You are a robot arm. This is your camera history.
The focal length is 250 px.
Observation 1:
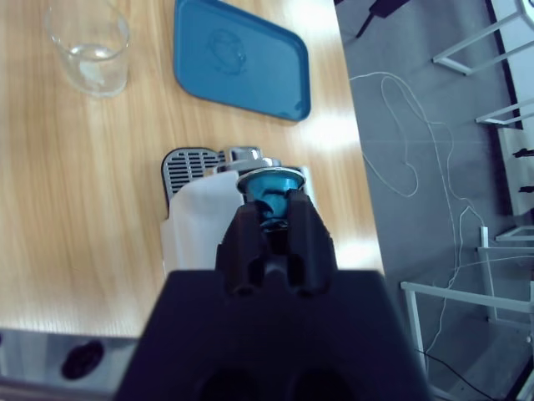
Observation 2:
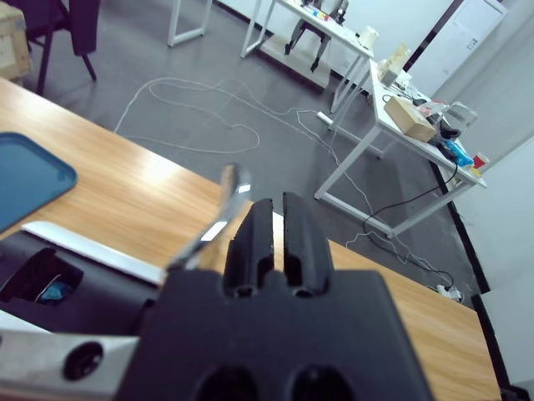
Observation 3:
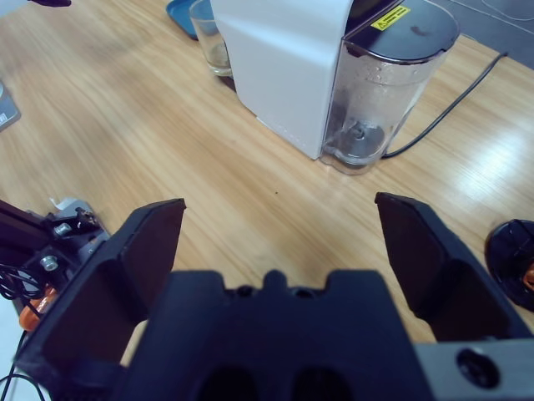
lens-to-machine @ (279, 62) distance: 27.0 cm
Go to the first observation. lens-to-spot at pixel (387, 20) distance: 193.9 cm
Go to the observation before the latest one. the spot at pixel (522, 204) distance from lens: 215.9 cm
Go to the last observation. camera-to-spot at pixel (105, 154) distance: 38.2 cm
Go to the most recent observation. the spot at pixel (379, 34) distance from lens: 20.5 cm
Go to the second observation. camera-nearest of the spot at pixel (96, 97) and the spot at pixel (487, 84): the spot at pixel (96, 97)
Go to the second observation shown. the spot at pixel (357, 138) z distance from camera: 283.9 cm
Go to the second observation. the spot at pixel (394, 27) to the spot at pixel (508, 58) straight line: 147.7 cm
